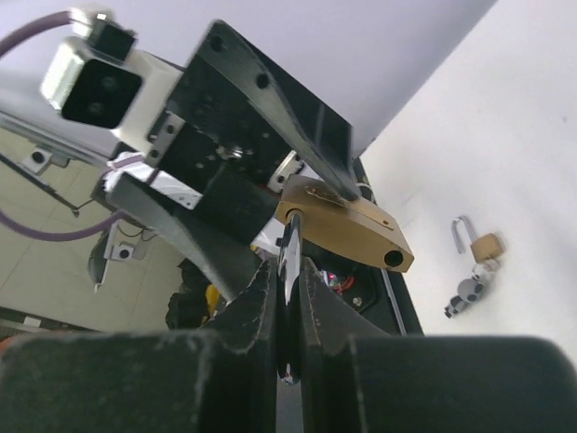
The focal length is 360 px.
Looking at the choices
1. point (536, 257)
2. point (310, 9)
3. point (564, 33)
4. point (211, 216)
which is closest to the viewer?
point (211, 216)

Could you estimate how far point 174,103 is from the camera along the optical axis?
0.217 meters

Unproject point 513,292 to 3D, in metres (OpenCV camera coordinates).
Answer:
(0.235, 0.080, 0.374)

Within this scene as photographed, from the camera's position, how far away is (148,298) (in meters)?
2.763

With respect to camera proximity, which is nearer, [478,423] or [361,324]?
[478,423]

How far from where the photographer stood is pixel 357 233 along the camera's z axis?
0.530 ft

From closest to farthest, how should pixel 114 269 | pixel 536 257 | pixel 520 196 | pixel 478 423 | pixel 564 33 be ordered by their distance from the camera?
pixel 478 423 → pixel 536 257 → pixel 520 196 → pixel 564 33 → pixel 114 269

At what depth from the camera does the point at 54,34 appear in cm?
65.2

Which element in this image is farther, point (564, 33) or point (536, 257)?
point (564, 33)

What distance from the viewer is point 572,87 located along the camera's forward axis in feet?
1.338

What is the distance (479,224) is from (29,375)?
1.593ft

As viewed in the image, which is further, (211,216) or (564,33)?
(564,33)

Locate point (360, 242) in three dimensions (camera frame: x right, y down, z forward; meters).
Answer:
(0.033, 0.012, 0.164)

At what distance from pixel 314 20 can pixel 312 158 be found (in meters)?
0.589

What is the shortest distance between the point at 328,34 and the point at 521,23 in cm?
31.3

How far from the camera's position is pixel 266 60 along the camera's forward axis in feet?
0.658

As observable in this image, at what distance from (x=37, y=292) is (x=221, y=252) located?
255.6cm

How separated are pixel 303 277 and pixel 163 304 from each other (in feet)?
9.654

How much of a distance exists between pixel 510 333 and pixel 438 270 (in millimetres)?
122

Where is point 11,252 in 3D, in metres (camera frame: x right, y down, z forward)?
(-1.710, 0.224, 2.234)

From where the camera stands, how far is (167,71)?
0.757 ft

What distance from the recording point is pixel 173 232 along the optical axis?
0.217 m

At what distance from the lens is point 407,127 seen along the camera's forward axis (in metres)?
0.658
